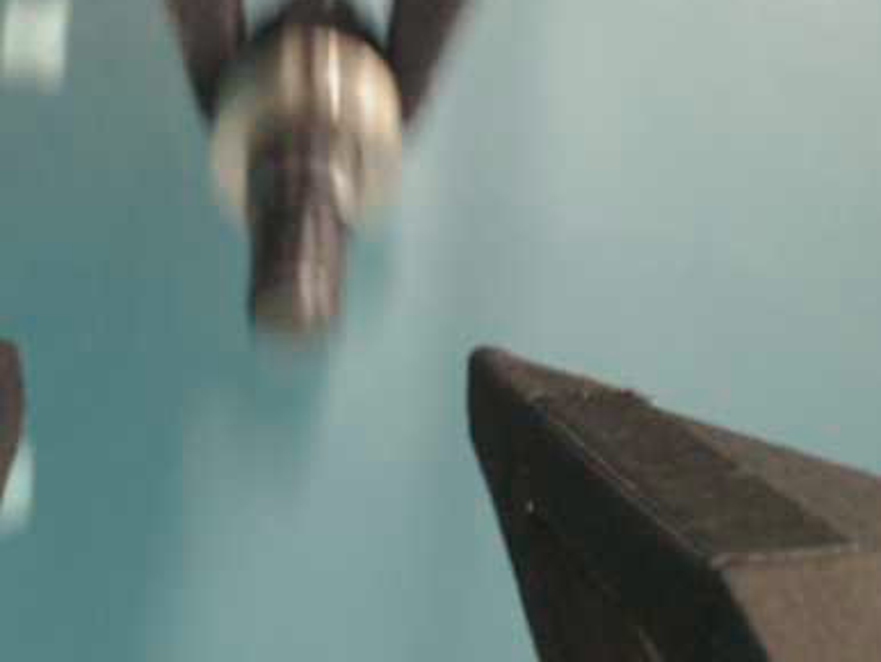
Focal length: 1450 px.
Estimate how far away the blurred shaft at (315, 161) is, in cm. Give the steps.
Actual span ~ 2.3 cm
Opposite edges: (214, 119), (384, 191)
Span in pixels = sqrt((384 - 214)**2 + (191 - 119)**2) = 185 px
Distance from the camera = focal length * actual span / span in pixels = 1450 * 2.3 / 185 = 18.0 cm
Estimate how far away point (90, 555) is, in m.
0.25
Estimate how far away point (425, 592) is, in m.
0.26
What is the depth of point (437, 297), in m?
0.28
